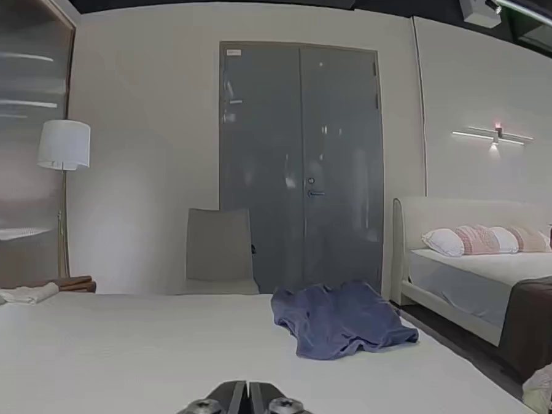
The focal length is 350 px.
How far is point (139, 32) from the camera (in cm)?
268.7
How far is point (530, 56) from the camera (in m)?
2.836
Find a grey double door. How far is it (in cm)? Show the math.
Location: (301, 165)
Edges: (218, 167), (384, 167)
Size in pixels = 384 - 218 = 166 px
Actual size ≈ 145.2 cm
Depth = focal length * actual size / size in pixels = 350 * 145.2 / 166 = 306.1 cm
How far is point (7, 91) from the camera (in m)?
1.827
